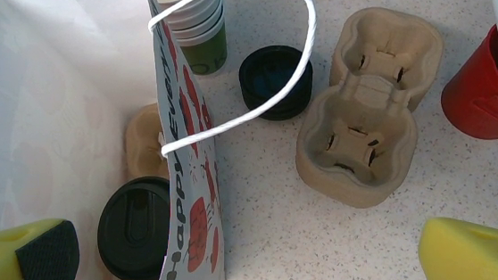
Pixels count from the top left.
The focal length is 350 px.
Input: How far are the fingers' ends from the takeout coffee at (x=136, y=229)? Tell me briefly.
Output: Something like 231 millimetres.
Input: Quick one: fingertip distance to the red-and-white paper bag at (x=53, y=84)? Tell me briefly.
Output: approx 274 millimetres
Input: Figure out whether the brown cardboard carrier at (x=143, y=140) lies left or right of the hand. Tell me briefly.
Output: Should be left.
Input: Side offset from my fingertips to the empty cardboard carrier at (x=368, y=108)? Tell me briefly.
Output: Roughly 127 millimetres right.
